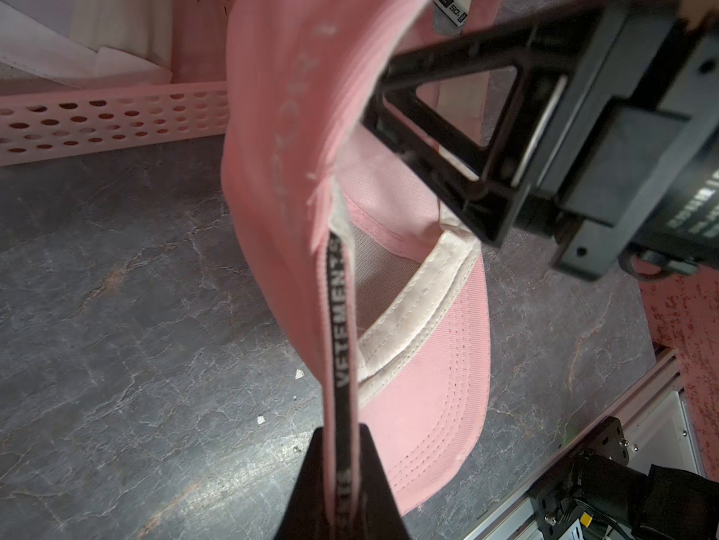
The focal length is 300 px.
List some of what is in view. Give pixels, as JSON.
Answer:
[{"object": "black tape", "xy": [342, 328]}]

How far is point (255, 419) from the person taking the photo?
0.264m

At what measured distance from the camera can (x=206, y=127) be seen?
0.242 meters

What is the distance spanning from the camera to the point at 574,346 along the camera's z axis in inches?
18.43

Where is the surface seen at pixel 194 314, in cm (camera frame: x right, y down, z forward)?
(-14.0, 3.5, 24.8)

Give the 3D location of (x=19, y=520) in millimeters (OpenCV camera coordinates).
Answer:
(-232, 160, 193)

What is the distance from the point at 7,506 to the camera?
19.1 cm

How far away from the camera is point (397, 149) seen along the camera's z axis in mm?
119

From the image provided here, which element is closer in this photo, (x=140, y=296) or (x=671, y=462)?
(x=140, y=296)

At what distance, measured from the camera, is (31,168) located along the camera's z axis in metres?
0.206

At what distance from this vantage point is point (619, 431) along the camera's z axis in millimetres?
483

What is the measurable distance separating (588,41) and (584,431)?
54.6cm

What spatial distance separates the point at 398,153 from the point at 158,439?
0.877 ft

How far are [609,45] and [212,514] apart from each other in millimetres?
346

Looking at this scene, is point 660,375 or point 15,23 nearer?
point 15,23

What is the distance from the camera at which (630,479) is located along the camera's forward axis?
0.380m

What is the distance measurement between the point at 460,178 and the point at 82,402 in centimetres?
28.9

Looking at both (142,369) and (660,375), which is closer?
(142,369)
